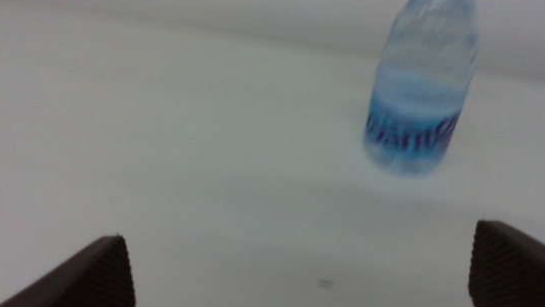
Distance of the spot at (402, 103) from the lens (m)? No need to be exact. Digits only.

0.32

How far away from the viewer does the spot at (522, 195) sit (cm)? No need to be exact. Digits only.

36

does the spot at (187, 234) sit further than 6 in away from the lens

Yes.

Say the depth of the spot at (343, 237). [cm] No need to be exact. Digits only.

31

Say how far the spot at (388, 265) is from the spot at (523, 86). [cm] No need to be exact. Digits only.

31

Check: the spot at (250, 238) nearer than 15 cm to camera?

No.

